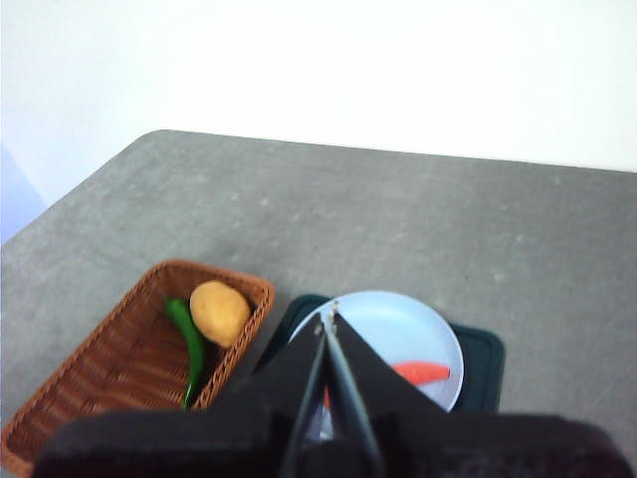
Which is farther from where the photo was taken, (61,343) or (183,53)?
(183,53)

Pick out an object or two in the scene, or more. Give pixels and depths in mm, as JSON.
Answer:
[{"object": "tray", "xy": [483, 373], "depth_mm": 494}, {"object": "basket", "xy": [120, 369], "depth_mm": 554}, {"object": "carrot", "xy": [420, 373], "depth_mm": 478}, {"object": "plate", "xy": [398, 323], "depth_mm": 546}]

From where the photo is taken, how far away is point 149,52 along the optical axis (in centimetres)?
91.6

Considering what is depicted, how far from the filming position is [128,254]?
0.733 metres

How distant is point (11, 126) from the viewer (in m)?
1.243

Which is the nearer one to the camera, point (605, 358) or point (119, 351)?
point (605, 358)

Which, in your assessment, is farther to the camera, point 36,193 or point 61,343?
point 36,193

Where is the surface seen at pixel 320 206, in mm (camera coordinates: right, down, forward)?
(-9, -52, 755)

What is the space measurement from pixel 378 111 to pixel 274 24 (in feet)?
0.768

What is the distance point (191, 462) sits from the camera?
0.053 meters

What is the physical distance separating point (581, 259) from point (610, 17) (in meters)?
0.320

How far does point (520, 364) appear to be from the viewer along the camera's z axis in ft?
1.642

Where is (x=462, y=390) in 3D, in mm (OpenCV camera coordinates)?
(146, 165, 484)

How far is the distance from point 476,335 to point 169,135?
80.2 centimetres

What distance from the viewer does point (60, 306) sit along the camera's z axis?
0.669 m

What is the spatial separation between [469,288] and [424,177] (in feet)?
0.824

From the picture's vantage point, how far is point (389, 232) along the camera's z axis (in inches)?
27.00

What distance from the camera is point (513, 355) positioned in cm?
51.1
